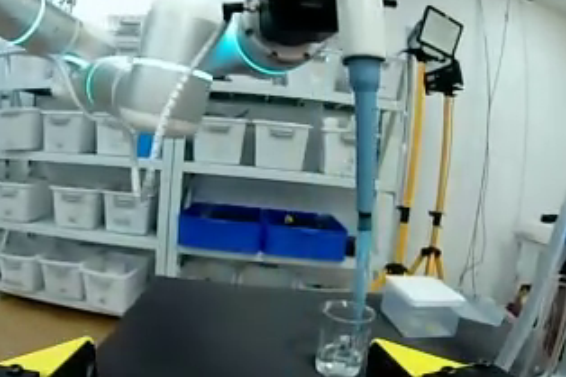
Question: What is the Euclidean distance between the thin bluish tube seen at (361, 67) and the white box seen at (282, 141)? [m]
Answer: Roughly 1.691m.

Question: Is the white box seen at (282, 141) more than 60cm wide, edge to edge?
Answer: No.

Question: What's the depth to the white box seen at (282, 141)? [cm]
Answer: Roughly 183.7cm.

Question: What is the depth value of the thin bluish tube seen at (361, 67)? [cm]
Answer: Roughly 17.6cm.

